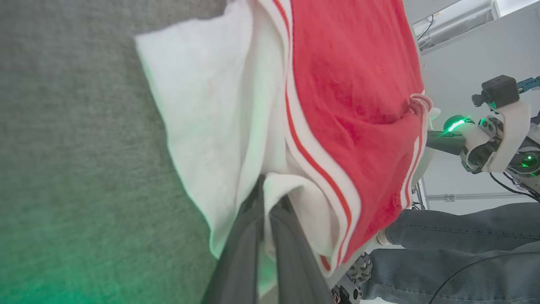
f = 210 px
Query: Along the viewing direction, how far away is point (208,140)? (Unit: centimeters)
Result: 8.0
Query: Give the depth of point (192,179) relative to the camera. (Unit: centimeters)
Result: 7.5
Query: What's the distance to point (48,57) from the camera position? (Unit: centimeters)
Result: 5.2
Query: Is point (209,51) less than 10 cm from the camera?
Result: yes
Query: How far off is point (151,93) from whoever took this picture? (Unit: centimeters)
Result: 6.7
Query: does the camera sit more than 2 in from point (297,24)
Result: yes
